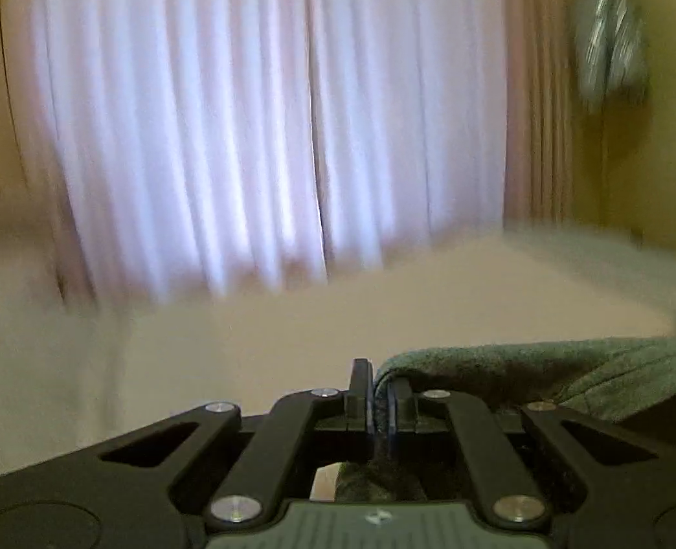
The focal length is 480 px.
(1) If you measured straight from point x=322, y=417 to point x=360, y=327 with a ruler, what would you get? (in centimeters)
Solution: About 86.5 centimeters.
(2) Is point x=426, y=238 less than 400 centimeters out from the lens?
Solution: Yes.
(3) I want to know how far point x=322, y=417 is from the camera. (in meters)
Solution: About 0.103 meters.
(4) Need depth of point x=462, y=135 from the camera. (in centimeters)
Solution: About 177.6 centimeters.
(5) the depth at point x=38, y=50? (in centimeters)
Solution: About 123.5 centimeters.
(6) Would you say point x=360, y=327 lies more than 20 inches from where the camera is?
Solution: Yes.
